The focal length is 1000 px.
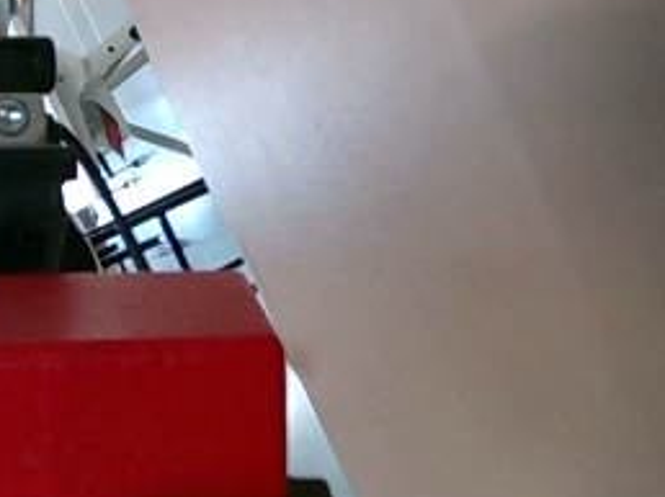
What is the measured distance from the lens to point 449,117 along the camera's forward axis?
74.7cm

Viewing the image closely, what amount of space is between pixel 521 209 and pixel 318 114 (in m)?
0.30

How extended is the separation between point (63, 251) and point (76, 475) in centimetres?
15.4

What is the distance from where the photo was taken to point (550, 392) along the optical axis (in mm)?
810

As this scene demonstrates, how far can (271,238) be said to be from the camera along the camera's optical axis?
49.61 inches

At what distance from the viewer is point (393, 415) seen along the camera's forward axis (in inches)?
45.44

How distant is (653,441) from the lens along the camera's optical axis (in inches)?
28.08

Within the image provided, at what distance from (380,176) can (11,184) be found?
652 mm

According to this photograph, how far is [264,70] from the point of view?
1.03 metres

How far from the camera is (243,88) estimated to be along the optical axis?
1.11 m

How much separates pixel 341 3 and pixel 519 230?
23.6 centimetres

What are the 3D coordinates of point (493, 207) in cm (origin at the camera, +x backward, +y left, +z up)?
(-75.1, -11.5, 3.2)

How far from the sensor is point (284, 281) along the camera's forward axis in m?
1.30

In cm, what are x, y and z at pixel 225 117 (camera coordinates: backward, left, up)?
(-120.9, 13.2, 16.1)

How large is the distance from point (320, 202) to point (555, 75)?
0.47 metres

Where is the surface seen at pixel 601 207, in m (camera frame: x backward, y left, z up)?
(-0.635, -0.161, 0.027)

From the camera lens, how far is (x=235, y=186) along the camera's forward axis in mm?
1293
